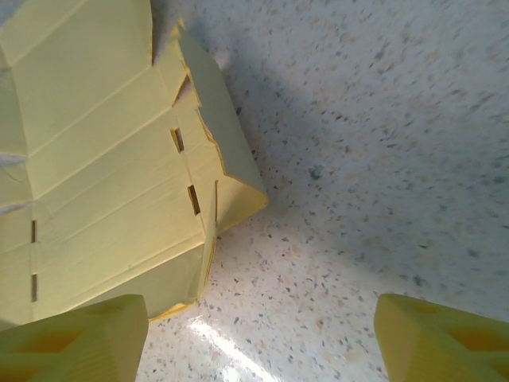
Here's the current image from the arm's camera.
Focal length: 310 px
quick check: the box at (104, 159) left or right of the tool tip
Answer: Pretty sure it's left.
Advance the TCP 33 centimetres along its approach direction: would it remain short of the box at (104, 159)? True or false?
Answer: false
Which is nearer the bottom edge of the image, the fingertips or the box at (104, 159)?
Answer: The fingertips are closer to the bottom edge than the box at (104, 159).
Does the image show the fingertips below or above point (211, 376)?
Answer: In the image, the fingertips are above point (211, 376).
